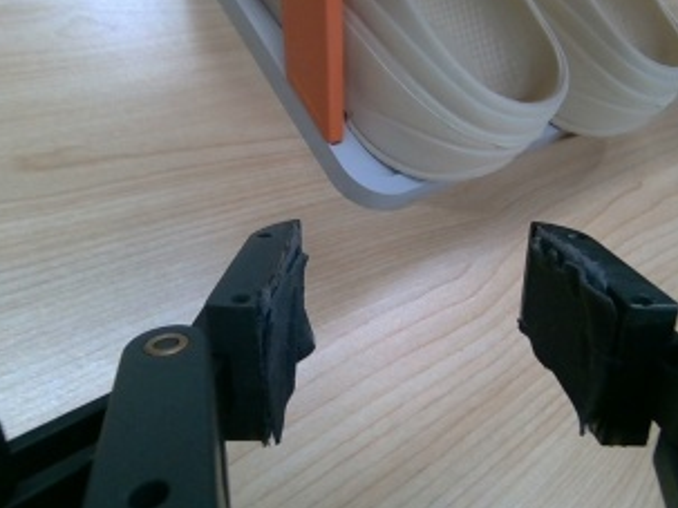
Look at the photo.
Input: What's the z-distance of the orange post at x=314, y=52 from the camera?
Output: 7.3 inches
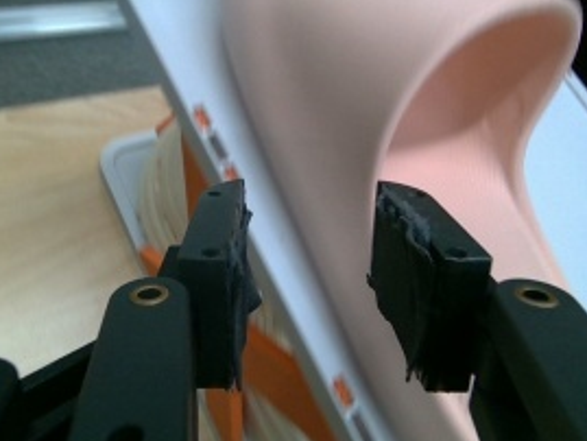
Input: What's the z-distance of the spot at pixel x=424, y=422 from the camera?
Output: 6.1 inches
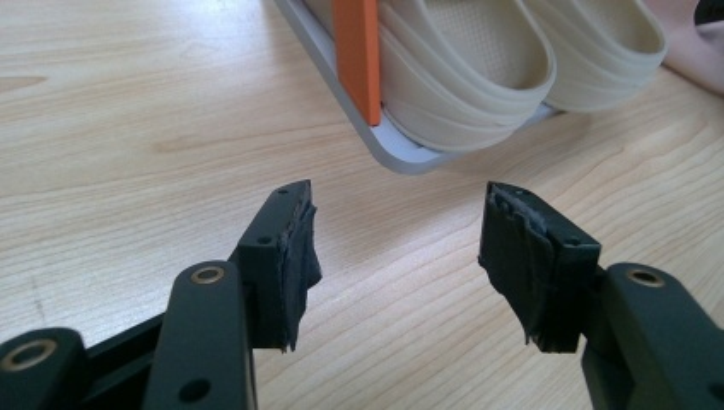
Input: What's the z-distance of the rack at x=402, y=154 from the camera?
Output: 8.0 inches
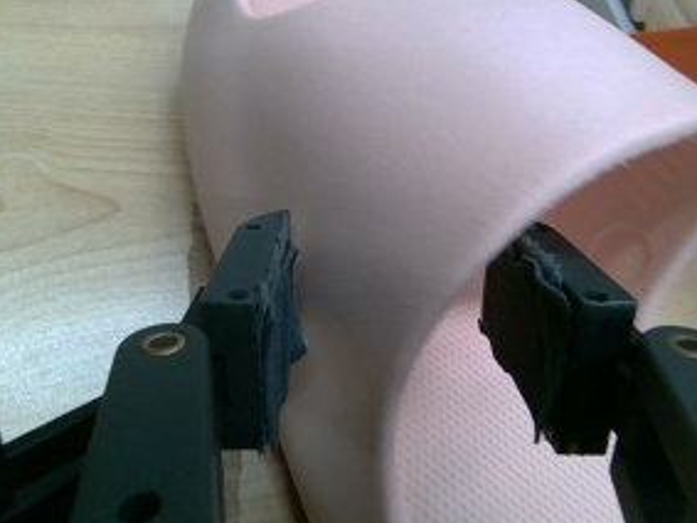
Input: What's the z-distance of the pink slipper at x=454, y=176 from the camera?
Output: 3.4 inches
